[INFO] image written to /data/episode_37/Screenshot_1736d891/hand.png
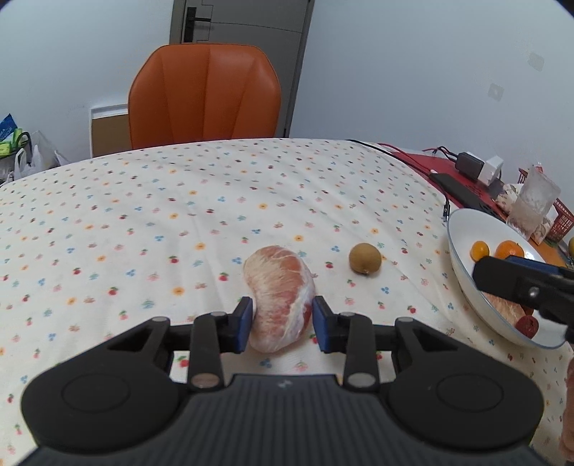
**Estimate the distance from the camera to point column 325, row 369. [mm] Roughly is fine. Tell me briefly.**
Roughly 153 millimeters from the viewpoint.

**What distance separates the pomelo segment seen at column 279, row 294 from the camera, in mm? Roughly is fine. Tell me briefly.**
About 147 millimeters.

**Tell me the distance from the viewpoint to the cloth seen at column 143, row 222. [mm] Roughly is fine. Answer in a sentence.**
The cloth seen at column 143, row 222 sits about 226 millimeters away.

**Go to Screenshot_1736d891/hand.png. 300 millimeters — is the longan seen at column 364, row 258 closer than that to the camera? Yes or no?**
yes

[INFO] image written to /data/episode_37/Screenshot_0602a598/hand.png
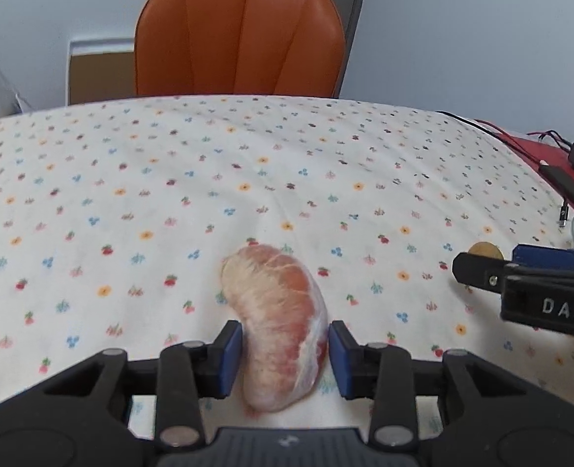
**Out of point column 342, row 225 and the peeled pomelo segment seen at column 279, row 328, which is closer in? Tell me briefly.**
Closer: the peeled pomelo segment seen at column 279, row 328

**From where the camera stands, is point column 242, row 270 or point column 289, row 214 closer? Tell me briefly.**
Should be point column 242, row 270.

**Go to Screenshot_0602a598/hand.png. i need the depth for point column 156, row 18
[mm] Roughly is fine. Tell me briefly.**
660 millimeters from the camera.

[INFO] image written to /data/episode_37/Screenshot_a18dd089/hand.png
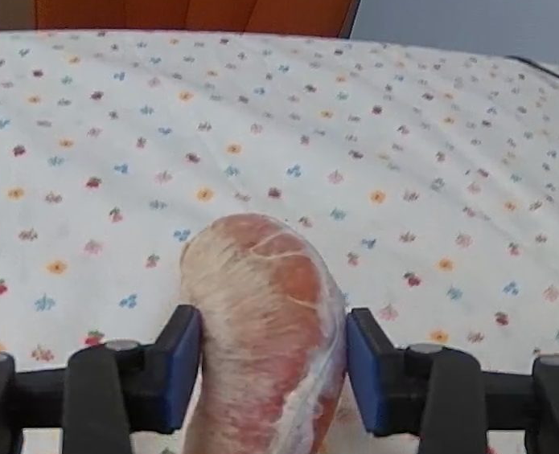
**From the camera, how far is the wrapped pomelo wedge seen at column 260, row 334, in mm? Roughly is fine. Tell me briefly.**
Estimated at 143 millimeters.

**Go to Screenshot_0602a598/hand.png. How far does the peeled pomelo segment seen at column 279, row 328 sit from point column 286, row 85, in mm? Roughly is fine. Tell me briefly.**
794 millimeters

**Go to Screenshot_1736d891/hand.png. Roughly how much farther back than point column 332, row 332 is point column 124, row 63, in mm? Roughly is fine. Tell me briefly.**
1005 millimeters behind.

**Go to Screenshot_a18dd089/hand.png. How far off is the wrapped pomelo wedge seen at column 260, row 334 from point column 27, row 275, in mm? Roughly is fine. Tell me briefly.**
Roughly 125 millimeters.

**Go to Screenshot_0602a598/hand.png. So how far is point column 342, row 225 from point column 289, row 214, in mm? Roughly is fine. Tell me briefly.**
Around 36 millimeters, point to point.

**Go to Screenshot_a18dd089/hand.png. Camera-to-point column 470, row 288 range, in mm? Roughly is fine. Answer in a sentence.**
The camera is 271 millimeters from point column 470, row 288.

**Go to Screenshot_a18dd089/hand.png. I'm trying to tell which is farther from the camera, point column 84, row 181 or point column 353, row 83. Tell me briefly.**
Point column 353, row 83.

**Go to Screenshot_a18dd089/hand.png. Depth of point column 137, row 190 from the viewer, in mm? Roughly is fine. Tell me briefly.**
275 millimeters or so.

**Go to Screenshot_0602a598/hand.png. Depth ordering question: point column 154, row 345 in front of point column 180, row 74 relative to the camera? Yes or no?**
yes

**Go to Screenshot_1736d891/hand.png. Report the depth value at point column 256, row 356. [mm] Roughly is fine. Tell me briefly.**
Close to 154 millimeters.

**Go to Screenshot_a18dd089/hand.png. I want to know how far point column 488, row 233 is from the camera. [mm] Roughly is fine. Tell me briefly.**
296 millimeters, roughly.

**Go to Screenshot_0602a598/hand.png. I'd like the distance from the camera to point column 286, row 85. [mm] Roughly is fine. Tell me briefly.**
About 835 millimeters from the camera.

